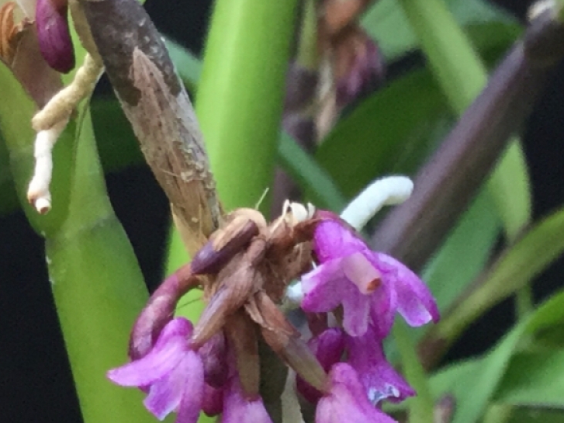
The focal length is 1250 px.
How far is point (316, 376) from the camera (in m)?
0.12
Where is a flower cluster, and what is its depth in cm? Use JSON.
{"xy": [311, 355], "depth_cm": 11.7}
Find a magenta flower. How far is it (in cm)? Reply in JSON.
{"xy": [362, 283], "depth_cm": 11.3}
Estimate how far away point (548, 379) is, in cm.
19.5
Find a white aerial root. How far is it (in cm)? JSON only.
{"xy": [55, 128], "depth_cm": 13.2}
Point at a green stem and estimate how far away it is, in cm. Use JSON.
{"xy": [114, 410], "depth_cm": 15.1}
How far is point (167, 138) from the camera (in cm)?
12.2
